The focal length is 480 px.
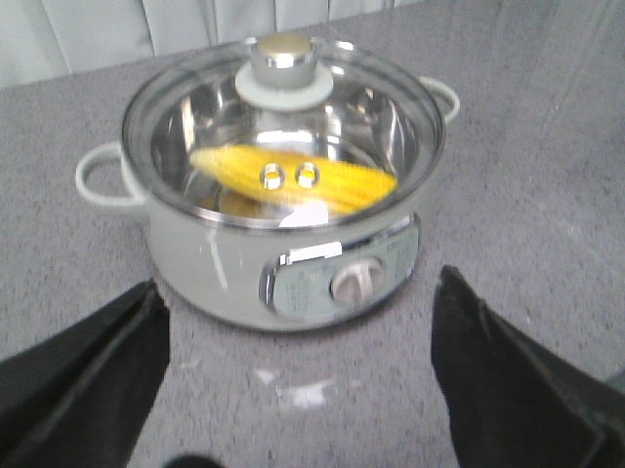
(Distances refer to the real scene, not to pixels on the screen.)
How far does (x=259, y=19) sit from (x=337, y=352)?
550 mm

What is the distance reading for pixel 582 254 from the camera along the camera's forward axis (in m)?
0.45

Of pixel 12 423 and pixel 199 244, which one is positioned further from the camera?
pixel 199 244

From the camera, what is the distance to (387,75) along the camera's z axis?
40.2 cm

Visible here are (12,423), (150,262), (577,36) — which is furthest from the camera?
(577,36)

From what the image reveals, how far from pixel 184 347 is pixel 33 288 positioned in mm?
148

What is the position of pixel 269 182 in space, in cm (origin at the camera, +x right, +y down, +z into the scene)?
(-3.6, -2.4, 38.3)

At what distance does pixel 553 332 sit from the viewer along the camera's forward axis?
39.0 cm

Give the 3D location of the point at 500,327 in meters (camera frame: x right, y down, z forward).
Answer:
(0.034, 0.021, 0.089)

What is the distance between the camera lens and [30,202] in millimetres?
483

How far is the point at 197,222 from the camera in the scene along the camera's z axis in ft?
0.95

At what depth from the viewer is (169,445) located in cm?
32.6

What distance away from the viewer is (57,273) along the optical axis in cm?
42.3

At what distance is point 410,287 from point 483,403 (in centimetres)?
33.4

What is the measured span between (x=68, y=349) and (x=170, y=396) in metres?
0.30

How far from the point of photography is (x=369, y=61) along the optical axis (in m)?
0.41

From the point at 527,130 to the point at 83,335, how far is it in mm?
595

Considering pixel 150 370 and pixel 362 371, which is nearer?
pixel 150 370

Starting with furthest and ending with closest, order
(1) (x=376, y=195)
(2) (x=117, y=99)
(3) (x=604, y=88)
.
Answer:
1. (3) (x=604, y=88)
2. (2) (x=117, y=99)
3. (1) (x=376, y=195)

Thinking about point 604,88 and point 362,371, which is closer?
point 362,371

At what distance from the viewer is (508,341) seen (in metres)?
0.09

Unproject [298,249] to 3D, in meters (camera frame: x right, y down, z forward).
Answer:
(-0.009, 0.022, 0.289)

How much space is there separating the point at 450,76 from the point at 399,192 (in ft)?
1.41
